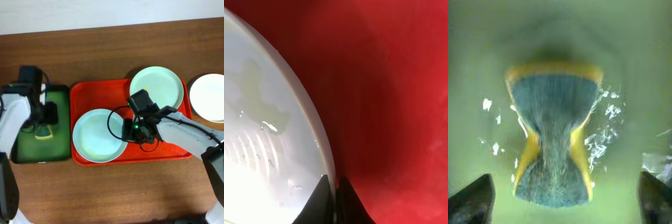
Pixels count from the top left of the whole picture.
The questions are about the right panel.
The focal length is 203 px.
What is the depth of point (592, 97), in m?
0.124
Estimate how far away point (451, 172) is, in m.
0.164
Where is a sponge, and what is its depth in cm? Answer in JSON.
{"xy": [553, 143], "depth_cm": 12.5}
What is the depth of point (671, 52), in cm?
13.1
